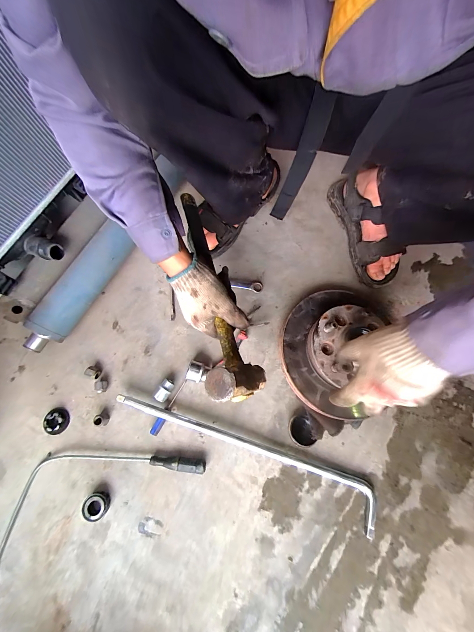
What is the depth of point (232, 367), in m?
0.356
